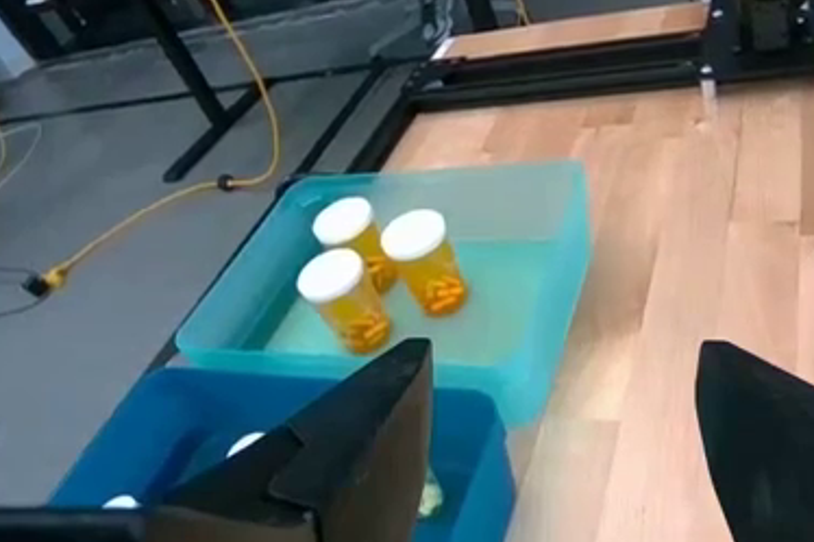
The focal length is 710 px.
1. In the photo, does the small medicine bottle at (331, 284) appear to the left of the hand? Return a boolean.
True
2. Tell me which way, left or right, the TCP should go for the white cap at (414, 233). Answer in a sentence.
Compared with the jaws, the white cap at (414, 233) is off to the left.
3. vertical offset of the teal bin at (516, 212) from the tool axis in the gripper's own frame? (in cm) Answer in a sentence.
In gripper coordinates, the vertical correction needed to align with the teal bin at (516, 212) is 9.3 centimetres down.
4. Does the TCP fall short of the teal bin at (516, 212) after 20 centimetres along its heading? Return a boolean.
True
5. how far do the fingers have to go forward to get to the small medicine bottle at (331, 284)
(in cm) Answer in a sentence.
Only counting the approach direction, the small medicine bottle at (331, 284) is forward of the fingertip plane by 34.0 centimetres.
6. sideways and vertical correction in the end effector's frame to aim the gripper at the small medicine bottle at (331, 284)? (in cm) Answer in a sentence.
To center the small medicine bottle at (331, 284) on the tool axis, the gripper moves 12.4 centimetres to the left and 12.0 centimetres down.
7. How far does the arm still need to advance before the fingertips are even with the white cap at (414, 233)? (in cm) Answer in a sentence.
Counting only the direction the gripper points, the white cap at (414, 233) is ahead of the jaw tips by 36.6 centimetres.
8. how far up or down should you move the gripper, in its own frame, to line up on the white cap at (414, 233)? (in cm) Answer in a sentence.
The gripper's vertical error to the white cap at (414, 233), expressed in its own frame, is 9.4 centimetres down.
